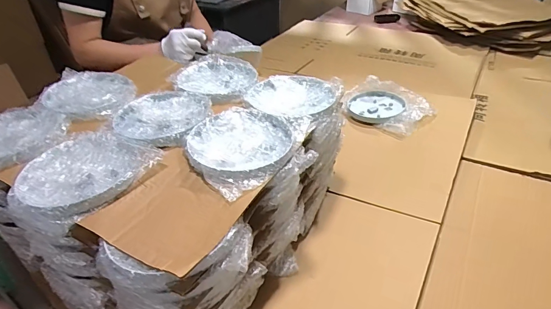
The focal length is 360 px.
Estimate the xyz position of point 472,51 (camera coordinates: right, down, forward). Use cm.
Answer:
(64.6, -33.6, 116.8)

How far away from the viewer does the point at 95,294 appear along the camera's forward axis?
1.461 ft

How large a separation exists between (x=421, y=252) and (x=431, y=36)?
0.992 metres

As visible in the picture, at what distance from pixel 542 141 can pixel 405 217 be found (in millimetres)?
406

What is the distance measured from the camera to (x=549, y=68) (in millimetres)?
1026

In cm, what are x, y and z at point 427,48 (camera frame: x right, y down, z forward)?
(50.4, -35.1, 118.5)

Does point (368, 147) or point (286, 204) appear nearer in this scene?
point (286, 204)

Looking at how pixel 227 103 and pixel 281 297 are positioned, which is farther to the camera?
pixel 227 103

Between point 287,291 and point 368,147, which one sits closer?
point 287,291

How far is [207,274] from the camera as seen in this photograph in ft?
1.139

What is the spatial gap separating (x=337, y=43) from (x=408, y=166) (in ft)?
2.327

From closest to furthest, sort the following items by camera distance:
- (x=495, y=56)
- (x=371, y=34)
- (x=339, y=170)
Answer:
(x=339, y=170)
(x=495, y=56)
(x=371, y=34)

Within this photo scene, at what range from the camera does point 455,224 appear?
1.999 ft

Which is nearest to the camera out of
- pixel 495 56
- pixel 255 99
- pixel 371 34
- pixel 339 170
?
pixel 255 99

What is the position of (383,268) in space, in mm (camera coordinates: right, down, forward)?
(158, 167, 517)

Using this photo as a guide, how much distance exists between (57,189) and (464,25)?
1.235m

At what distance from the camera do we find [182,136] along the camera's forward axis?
0.466 m

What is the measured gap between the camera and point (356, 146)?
0.753 meters

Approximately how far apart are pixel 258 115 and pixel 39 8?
1888mm

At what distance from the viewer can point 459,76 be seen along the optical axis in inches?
39.94

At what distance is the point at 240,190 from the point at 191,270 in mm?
107

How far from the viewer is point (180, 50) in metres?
0.875

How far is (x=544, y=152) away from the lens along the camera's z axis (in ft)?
2.413
